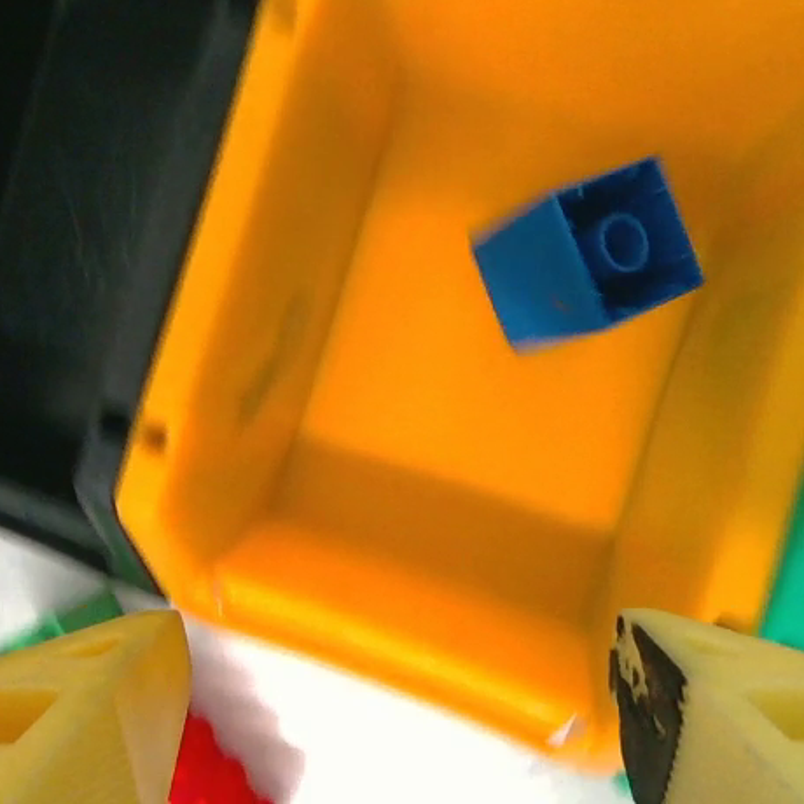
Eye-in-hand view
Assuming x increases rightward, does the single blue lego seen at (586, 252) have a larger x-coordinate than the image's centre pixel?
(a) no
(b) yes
(b)
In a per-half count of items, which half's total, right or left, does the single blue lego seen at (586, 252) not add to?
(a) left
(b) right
(a)
